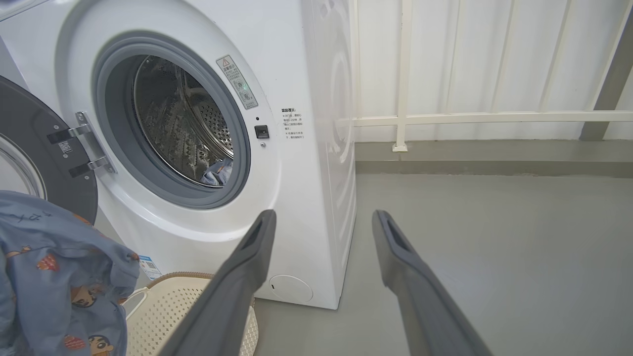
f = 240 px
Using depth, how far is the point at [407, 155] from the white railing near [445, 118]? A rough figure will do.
22 cm

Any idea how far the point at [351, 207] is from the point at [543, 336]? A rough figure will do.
51 cm

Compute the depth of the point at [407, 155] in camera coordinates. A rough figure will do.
111 cm

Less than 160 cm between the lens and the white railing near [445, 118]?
yes

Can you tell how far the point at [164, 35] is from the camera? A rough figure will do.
34 cm

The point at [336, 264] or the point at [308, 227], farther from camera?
the point at [336, 264]

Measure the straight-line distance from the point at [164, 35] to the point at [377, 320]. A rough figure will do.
67 cm

